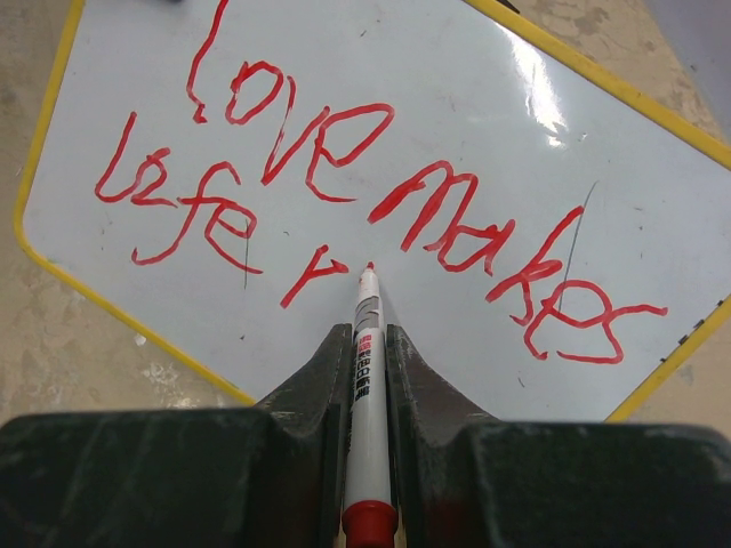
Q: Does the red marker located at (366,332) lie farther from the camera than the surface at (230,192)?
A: no
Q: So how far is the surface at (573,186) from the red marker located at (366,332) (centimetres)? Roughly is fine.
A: It's about 10 cm.
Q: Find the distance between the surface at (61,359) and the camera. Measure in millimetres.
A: I'd say 323 mm.
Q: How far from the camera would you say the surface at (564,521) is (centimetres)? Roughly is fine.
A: 3 cm or so.
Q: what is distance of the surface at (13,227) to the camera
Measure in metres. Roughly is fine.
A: The camera is 0.34 m from the surface at (13,227).
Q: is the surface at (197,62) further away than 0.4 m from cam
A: no
